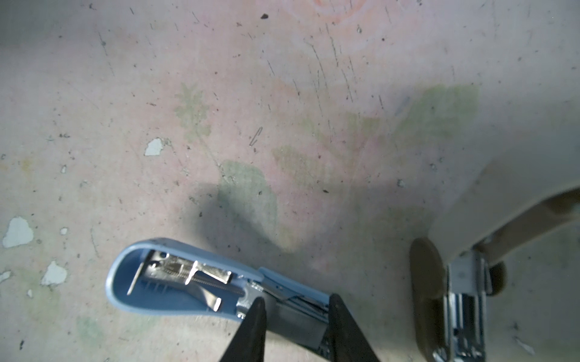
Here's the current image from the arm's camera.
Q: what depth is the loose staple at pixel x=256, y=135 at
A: Around 12.0 centimeters.
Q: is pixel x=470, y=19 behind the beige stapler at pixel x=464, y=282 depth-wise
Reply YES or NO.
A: YES
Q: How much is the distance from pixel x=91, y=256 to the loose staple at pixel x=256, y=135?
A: Estimated: 12.1 centimeters.
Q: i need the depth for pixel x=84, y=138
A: Estimated at 12.7 centimeters.
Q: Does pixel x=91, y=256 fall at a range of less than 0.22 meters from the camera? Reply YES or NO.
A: YES
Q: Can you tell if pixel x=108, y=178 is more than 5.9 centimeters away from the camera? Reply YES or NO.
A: YES
